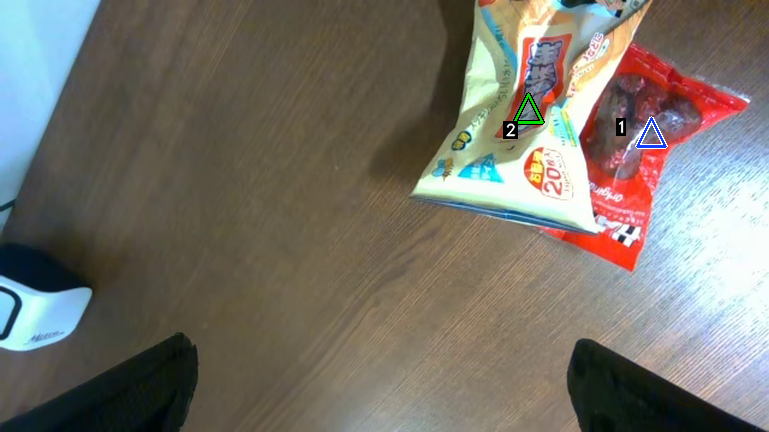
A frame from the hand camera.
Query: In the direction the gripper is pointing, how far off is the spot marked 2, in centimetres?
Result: 22.1cm
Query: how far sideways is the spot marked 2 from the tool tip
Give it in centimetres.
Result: Right: 10.6cm
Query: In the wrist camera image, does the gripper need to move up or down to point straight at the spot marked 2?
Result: Up
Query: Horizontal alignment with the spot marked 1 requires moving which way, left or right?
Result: Right
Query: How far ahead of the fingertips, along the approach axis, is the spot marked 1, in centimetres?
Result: 21.6cm
